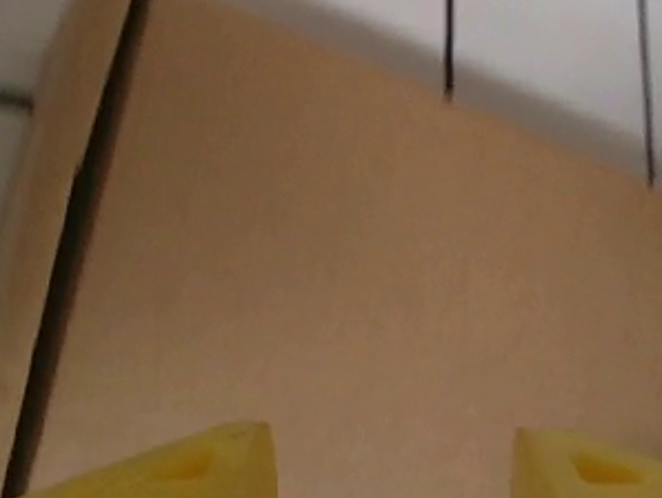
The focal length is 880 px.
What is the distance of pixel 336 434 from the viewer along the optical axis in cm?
19.6

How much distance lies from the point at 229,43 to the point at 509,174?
8.2 cm

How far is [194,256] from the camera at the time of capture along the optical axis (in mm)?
182

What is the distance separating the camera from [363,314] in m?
0.20

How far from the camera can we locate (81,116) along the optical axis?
0.563 ft

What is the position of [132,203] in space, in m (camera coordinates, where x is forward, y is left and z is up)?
(0.176, 0.039, 0.009)

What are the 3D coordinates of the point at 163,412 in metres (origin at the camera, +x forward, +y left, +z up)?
(0.176, 0.032, -0.031)

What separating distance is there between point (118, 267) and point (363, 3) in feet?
0.44

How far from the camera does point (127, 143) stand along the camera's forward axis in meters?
0.18

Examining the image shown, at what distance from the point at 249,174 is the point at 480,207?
6.4cm

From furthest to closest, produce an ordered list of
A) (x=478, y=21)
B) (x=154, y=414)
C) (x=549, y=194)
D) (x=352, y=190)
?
(x=478, y=21), (x=549, y=194), (x=352, y=190), (x=154, y=414)

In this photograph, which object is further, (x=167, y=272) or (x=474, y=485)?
(x=474, y=485)

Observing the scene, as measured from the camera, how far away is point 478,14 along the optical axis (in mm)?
294

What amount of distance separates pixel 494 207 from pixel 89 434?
11.1 centimetres

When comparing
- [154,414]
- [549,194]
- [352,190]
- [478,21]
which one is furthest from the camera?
[478,21]

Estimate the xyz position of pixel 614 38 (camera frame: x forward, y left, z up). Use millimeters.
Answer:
(329, -110, 81)

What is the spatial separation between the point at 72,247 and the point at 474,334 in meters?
0.10

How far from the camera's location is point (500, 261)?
22.2 cm

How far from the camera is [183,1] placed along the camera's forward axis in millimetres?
184

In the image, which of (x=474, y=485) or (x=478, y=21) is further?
(x=478, y=21)

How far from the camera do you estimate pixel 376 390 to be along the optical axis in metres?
0.20

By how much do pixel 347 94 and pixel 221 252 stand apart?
49 mm

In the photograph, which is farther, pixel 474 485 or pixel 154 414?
pixel 474 485
